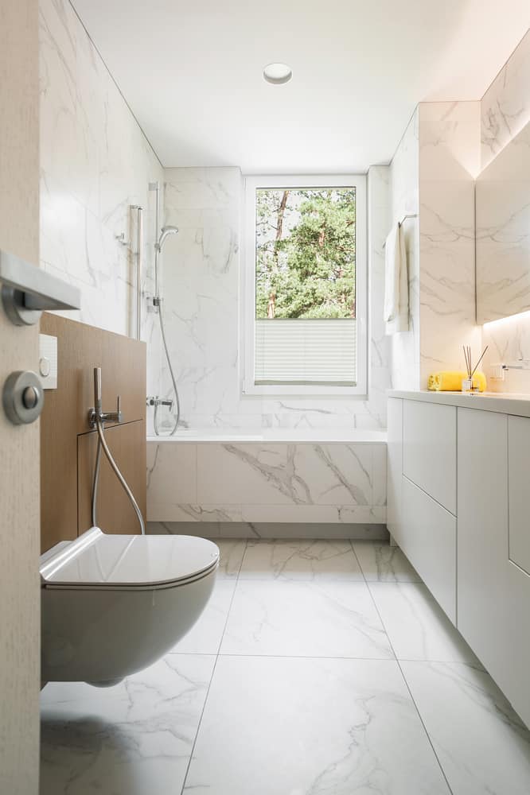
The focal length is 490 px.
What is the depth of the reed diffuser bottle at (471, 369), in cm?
234.6
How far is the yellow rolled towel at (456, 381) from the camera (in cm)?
239.3
